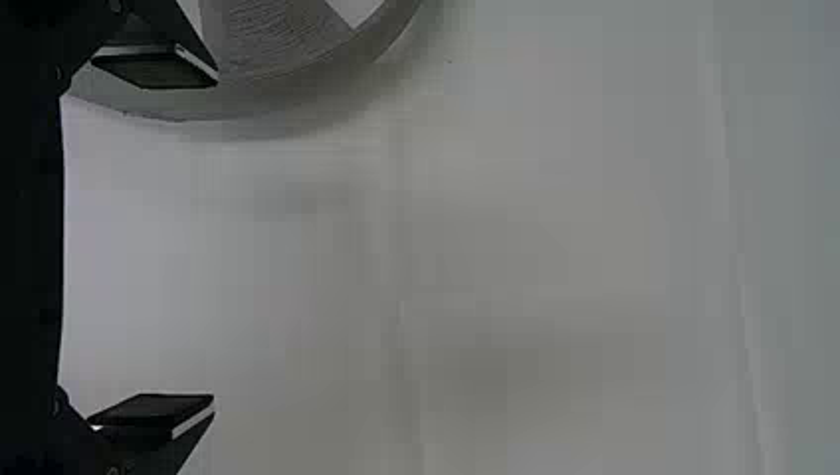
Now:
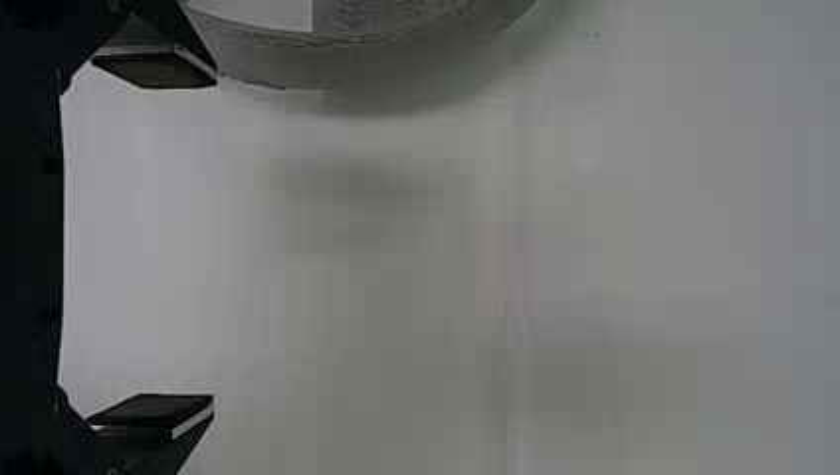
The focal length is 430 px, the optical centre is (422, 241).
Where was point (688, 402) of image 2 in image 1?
[547, 348]
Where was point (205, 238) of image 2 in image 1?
[119, 257]
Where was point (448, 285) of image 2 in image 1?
[346, 276]
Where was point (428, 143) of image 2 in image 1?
[318, 159]
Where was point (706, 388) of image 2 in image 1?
[559, 335]
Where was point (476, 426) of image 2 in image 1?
[381, 391]
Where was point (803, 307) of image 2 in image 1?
[623, 264]
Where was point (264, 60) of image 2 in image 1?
[163, 99]
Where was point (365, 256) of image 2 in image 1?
[271, 259]
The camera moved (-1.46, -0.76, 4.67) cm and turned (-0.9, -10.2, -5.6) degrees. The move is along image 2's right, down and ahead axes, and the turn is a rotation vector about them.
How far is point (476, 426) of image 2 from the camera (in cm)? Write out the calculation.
In image 1: (381, 391)
Lens distortion: small
With the camera's turn undone = (381, 391) rotated by (0.9, 10.2, 5.6) degrees = (444, 382)
Parallax in y = 382 − 426 = -44 px
Pixels from centre = 382 − 241 = 141 px
Depth = (focal length × move down − pixels from centre × move ahead) ÷ parallax = (430 × (-0.76) − 141 × 4.67) ÷ (-44) = (-326.8 − 658.47) ÷ (-44) = -985.27 ÷ (-44) = 22.4 cm
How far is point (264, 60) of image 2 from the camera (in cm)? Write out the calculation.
In image 1: (163, 99)
Lens distortion: small
With the camera's turn undone = (163, 99) rotated by (0.9, 10.2, 5.6) degrees = (271, 84)
Parallax in y = 84 − 60 = 24 px
Pixels from centre = 84 − 241 = -157 px
Depth = (focal length × move down − pixels from centre × move ahead) ÷ parallax = (430 × (-0.76) − (-157) × 4.67) ÷ 24 = (-326.8 − (-733.19)) ÷ 24 = 406.39 ÷ 24 = 16.9 cm
